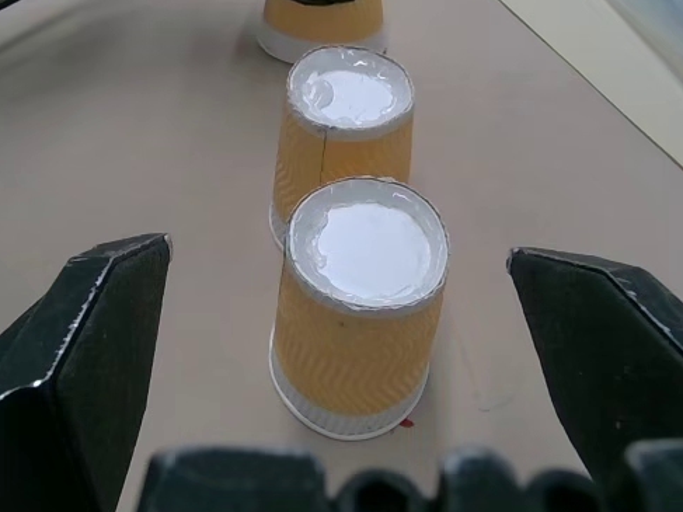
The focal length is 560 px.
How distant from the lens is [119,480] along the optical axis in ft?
0.24

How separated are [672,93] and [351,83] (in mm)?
270

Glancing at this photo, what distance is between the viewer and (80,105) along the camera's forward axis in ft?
1.07

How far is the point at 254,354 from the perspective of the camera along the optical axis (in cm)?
24.8

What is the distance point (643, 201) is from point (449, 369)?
6.47 inches

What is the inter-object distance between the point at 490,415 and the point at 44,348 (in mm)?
212

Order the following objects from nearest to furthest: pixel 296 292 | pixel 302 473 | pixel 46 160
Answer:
pixel 302 473
pixel 296 292
pixel 46 160

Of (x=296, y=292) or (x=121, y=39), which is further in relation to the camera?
(x=121, y=39)

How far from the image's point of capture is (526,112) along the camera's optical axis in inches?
14.26

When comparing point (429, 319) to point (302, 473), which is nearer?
point (302, 473)

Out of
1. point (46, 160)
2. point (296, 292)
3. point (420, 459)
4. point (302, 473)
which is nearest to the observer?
point (302, 473)

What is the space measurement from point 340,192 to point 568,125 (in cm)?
23.1

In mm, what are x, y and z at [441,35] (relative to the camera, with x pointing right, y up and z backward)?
(73, 163, -406)

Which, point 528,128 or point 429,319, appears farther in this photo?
point 528,128

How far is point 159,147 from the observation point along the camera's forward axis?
0.31 metres

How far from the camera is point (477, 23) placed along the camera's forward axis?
420 millimetres

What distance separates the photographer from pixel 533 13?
1.409 ft

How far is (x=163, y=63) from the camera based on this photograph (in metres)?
0.36

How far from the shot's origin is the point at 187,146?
317mm

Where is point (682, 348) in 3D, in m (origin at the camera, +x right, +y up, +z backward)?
(0.039, -0.011, -0.066)

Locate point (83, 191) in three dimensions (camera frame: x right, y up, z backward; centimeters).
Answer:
(-14.0, 3.5, -29.1)

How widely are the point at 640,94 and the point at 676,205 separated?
9.7 cm
